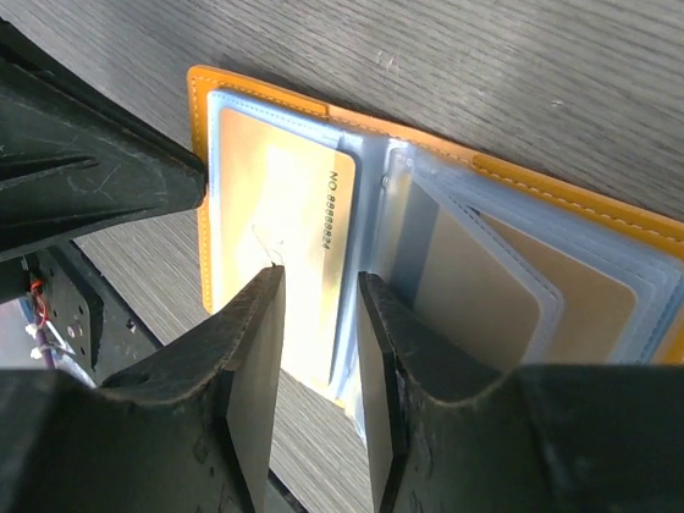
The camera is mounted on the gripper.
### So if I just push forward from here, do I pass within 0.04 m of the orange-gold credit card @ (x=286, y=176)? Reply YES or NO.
YES.

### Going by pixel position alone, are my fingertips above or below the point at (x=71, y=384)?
Above.

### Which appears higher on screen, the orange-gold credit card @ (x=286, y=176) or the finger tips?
The orange-gold credit card @ (x=286, y=176).

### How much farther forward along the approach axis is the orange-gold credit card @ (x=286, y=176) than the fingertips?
3 cm.

